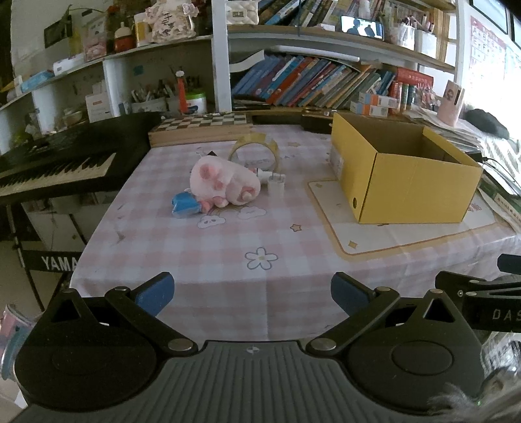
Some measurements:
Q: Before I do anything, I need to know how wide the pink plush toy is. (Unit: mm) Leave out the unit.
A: 71
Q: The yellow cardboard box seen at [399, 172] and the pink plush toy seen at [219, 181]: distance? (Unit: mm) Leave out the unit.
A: 256
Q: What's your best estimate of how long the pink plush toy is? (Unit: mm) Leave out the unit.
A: 101
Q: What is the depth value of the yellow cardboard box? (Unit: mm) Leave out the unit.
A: 287
